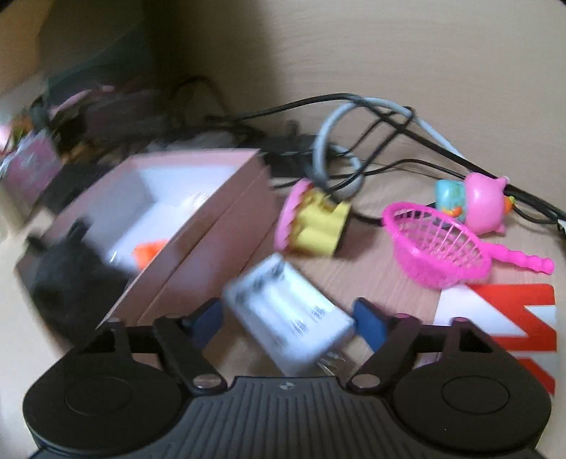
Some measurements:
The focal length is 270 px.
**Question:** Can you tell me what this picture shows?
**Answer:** A black gripper reaches towards a pale block-like object on a cluttered surface, with an open box of items, small colourful toys and some cables around it.

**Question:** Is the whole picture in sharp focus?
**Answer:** No, the left side is blurry.

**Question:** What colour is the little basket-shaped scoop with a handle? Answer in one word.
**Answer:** Pink

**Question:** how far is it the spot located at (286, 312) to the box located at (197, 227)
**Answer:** Approx. 8.1 centimeters.

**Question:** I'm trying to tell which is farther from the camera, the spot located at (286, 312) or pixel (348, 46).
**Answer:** Pixel (348, 46).

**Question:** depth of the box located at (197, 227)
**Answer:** Approx. 16.3 centimeters.

